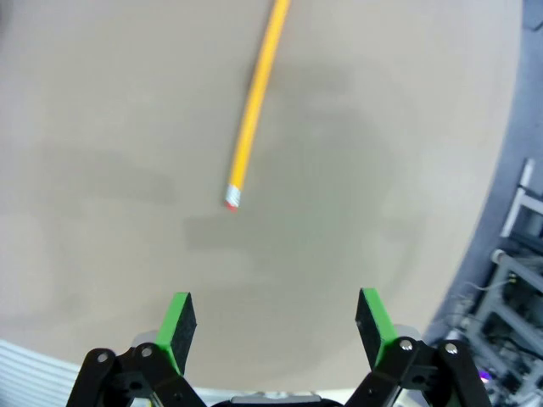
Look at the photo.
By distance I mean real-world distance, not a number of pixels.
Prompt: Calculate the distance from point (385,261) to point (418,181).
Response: Approx. 8.1 cm

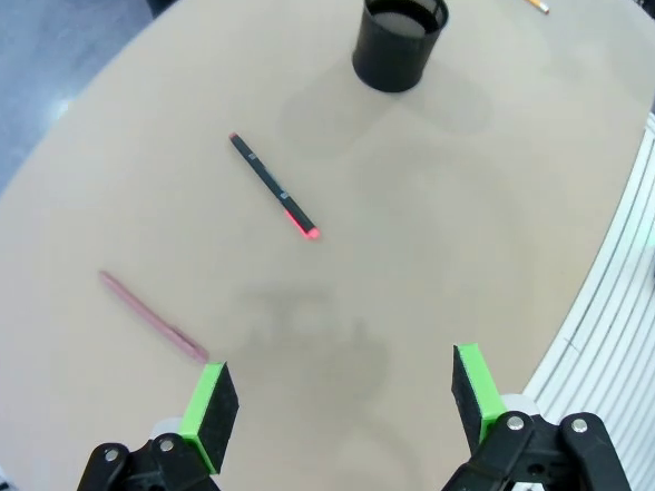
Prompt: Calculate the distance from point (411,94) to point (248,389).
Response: Approx. 35.4 cm

